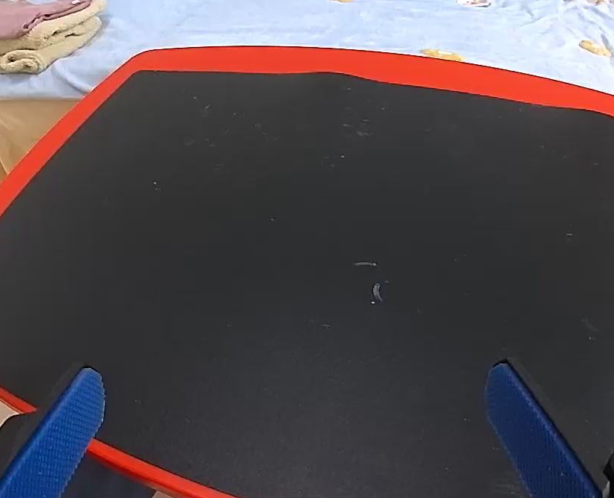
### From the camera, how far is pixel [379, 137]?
Close to 42.5 cm.

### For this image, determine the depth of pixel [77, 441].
It's 9.0 cm away.

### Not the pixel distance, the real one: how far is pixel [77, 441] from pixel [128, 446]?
Around 18.7 cm.

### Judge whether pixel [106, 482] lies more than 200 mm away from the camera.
Yep.

